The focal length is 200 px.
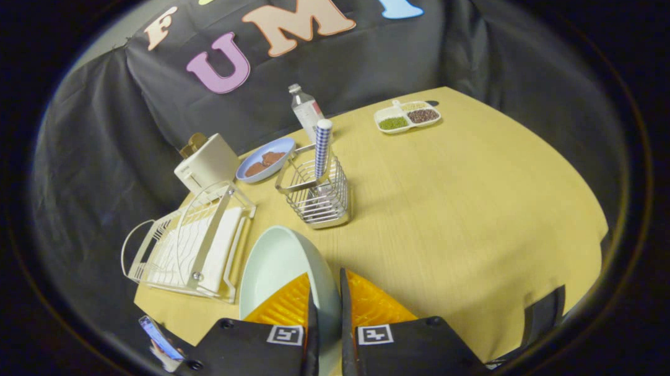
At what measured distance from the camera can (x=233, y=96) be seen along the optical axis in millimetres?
745

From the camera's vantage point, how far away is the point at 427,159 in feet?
1.113

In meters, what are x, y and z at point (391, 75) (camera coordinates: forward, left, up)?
(0.642, -0.216, 0.498)

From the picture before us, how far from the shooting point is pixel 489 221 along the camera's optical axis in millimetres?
208

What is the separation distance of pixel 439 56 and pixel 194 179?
97.2 cm

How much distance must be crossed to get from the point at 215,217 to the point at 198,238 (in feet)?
0.594

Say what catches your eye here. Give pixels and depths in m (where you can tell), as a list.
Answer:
- blue checked handle (322,148): 0.202 m
- wooden table (458,210): 0.241 m
- clear bottle (304,110)
- wire basket (319,194)
- white toaster (207,162): 0.510 m
- phone (160,337)

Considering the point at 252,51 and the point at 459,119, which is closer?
the point at 459,119

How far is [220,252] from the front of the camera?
12.67 inches

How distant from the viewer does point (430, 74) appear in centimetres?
59.6

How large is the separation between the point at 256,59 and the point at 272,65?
8.3 cm

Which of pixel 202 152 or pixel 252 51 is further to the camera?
pixel 252 51

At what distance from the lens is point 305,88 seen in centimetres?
73.7

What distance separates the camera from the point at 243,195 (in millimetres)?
397

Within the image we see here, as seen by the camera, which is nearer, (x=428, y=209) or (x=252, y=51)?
(x=428, y=209)

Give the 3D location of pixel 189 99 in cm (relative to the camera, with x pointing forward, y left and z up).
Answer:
(71.9, 71.6, 51.1)

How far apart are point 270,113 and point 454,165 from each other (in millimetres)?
791

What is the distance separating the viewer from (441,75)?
1.924 feet
